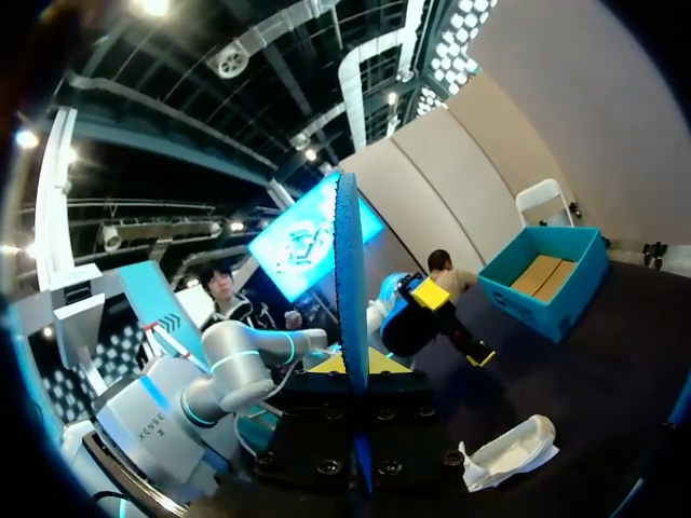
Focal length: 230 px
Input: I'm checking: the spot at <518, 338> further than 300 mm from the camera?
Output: yes
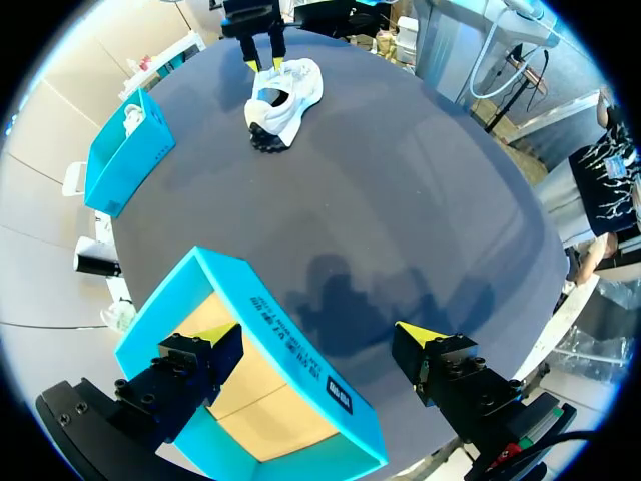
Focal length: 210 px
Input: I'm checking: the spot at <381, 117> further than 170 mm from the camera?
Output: yes
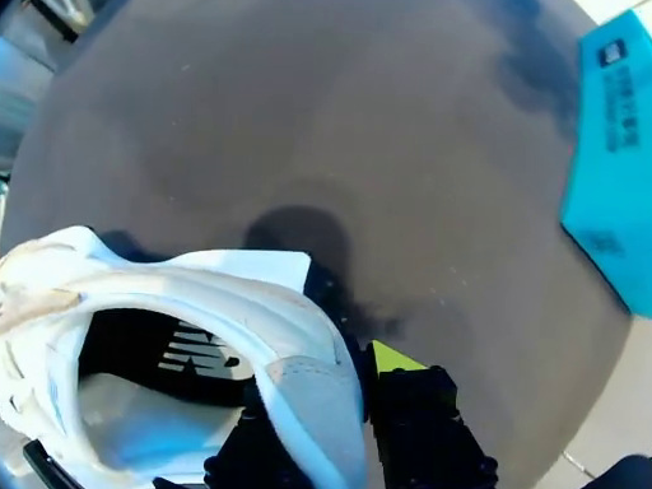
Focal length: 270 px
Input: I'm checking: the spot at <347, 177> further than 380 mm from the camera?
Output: no
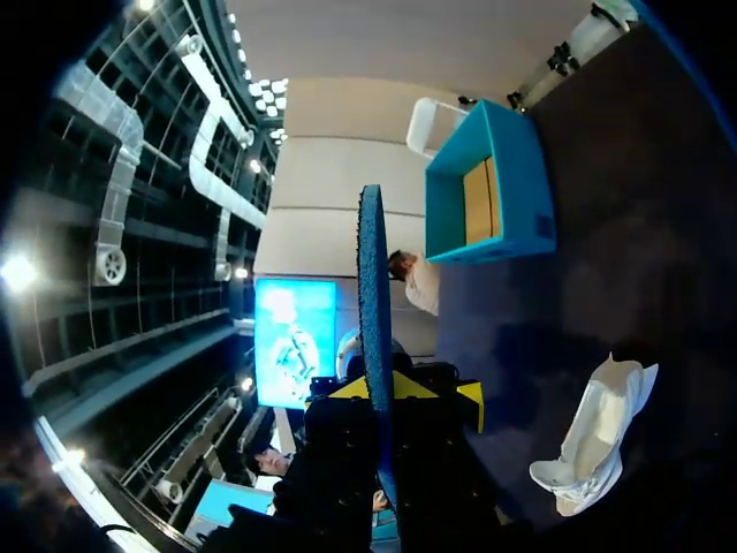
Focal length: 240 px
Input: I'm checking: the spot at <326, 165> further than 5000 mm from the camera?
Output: no
